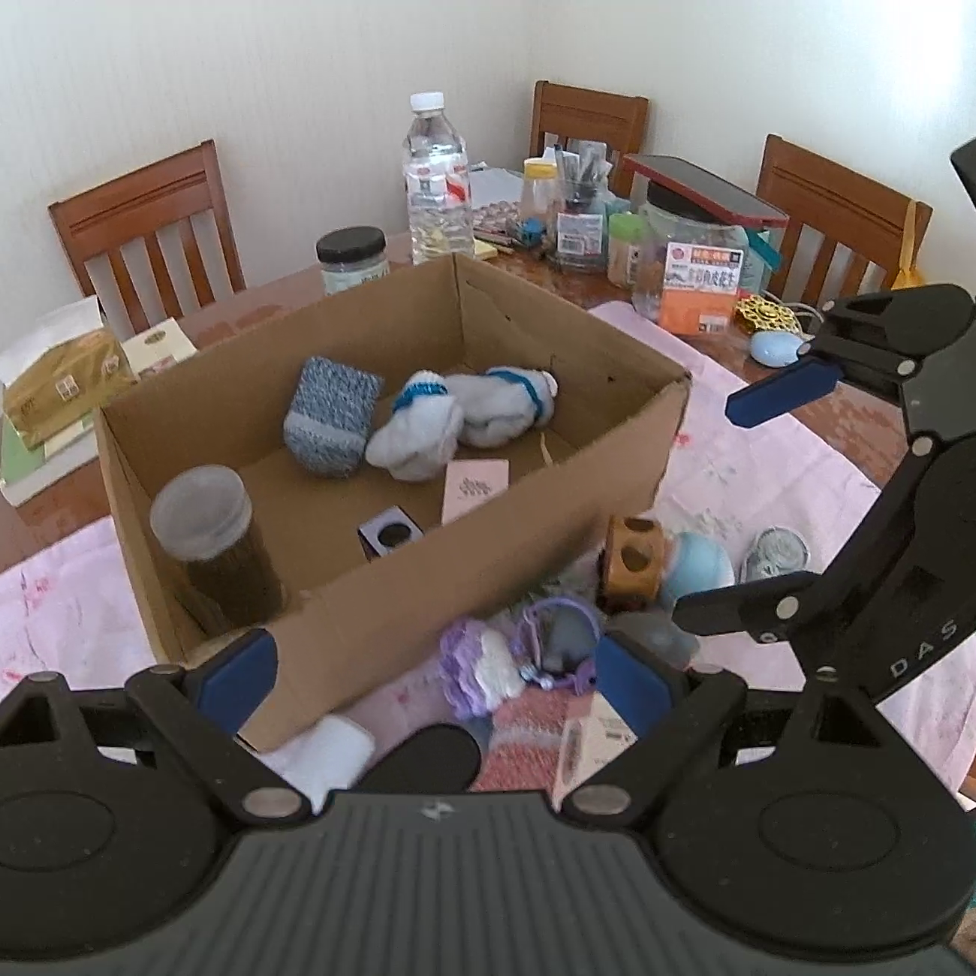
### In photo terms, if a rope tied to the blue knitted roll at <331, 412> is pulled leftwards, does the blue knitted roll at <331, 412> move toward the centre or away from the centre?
away from the centre

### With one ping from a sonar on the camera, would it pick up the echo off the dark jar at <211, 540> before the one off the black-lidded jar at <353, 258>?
yes

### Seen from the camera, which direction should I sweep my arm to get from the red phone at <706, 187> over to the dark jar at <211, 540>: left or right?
left

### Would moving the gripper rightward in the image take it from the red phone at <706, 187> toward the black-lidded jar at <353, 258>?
no

